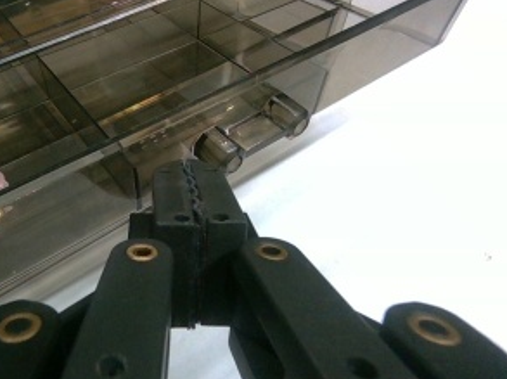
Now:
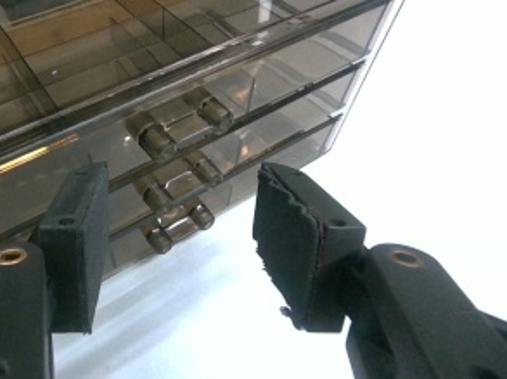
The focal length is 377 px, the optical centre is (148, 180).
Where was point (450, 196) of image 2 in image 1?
[436, 146]
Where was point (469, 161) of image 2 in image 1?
[452, 114]
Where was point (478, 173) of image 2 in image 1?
[461, 124]
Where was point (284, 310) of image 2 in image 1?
hidden
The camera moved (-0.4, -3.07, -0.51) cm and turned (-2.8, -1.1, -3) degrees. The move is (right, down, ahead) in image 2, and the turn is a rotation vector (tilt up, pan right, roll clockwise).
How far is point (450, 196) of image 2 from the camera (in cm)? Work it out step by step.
In image 1: (436, 146)
Lens distortion: small
With the camera's turn undone = (436, 146) rotated by (2.8, 1.1, 3) degrees = (451, 142)
Shift in y = 142 − 196 = -54 px
Pixels from centre = 142 − 180 = -38 px
Depth = (focal length × move down − pixels from centre × move ahead) ÷ shift = (377 × (-3.07) − (-38) × (-0.51)) ÷ (-54) = (-1157.39 − 19.38) ÷ (-54) = -1176.77 ÷ (-54) = 21.8 cm
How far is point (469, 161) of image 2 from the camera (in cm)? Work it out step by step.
In image 1: (452, 114)
Lens distortion: small
With the camera's turn undone = (452, 114) rotated by (2.8, 1.1, 3) degrees = (471, 110)
Shift in y = 110 − 161 = -51 px
Pixels from centre = 110 − 180 = -70 px
Depth = (focal length × move down − pixels from centre × move ahead) ÷ shift = (377 × (-3.07) − (-70) × (-0.51)) ÷ (-51) = (-1157.39 − 35.7) ÷ (-51) = -1193.09 ÷ (-51) = 23.4 cm
